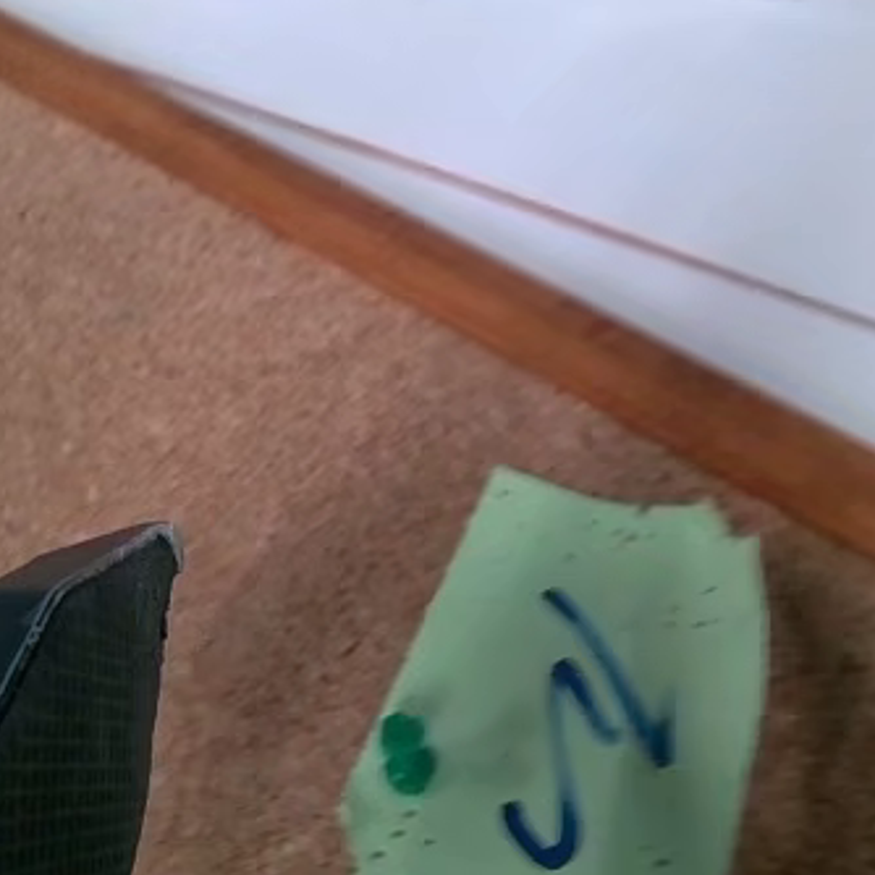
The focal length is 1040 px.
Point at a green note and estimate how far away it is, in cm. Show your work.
Location: (572, 771)
Opposite edges: (375, 728), (740, 813)
Size in pixels = √((740 - 375)² + (813 - 728)²) = 375 px
Real size ≈ 5.1 cm
Distance from the camera = focal length × real size / size in pixels = 1040 × 5.1 / 375 = 14.1 cm
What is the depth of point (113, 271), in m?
0.212
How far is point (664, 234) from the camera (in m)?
0.211
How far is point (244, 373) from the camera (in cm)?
19.2
